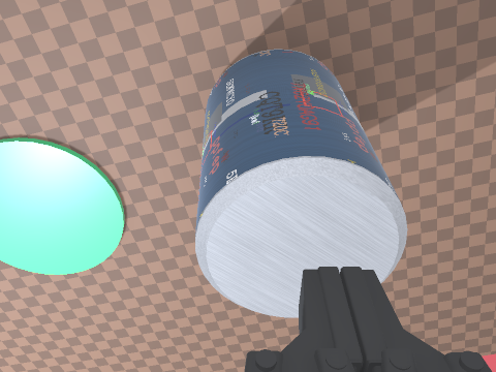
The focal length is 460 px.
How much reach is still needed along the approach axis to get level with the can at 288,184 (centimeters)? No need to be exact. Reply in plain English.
Along the tool axis, the can at 288,184 sits beyond the tool tip by 3cm.
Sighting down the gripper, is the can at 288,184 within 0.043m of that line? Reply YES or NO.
YES
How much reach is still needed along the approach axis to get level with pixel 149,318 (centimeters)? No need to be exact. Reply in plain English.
The forward distance from the fingertips along the gripper's pointing direction to pixel 149,318 is 14cm.
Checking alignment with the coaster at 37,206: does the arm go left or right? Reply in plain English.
Aligning the TCP with the coaster at 37,206 requires a shift to the left.
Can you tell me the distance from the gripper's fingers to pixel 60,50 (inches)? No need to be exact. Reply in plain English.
Straight-line range from the fingertips to pixel 60,50: 7in.
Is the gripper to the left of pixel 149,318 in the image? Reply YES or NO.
NO
